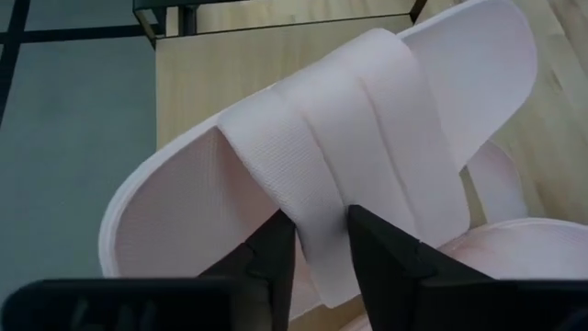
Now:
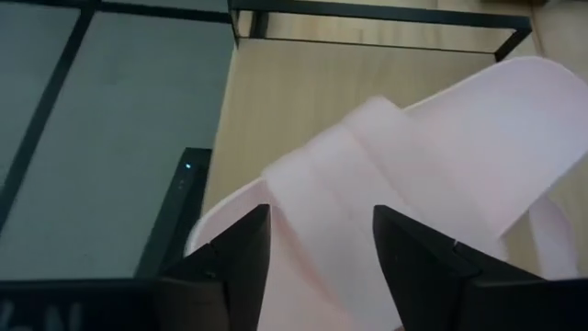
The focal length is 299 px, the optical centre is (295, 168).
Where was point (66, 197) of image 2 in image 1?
[30, 245]
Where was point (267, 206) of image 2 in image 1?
on the gripper
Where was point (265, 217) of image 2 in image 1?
on the gripper
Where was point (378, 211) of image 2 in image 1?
on the gripper
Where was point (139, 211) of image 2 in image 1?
hidden
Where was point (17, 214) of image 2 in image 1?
out of view
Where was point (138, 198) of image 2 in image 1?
hidden
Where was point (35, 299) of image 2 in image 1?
on the gripper
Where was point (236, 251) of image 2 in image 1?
on the gripper
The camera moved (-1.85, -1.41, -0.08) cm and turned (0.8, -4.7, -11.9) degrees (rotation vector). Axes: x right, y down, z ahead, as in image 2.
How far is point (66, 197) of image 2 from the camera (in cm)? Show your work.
Match in image 1: (30, 245)
Lens distortion: small
With the camera's turn undone = (30, 245) rotated by (-0.8, 4.7, 11.9) degrees = (61, 194)
Parallax in x = 61 - 66 = -5 px, too small to triangulate
Depth ≈ 113.5 cm
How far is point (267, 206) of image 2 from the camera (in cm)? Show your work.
Match in image 1: it moves with the camera, so can't triangulate
Depth ≈ 10.4 cm
